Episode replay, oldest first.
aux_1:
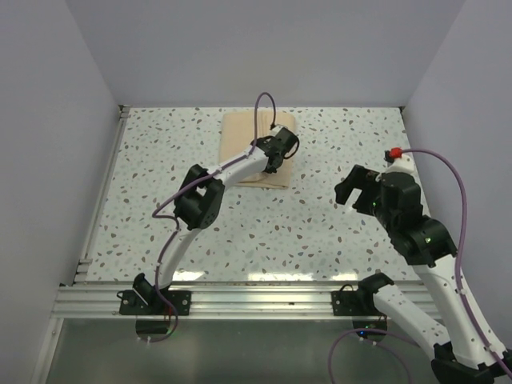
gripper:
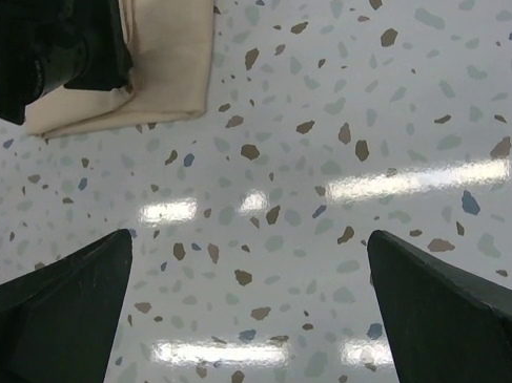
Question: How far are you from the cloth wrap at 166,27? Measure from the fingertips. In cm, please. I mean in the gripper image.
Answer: Approx. 38.9 centimeters

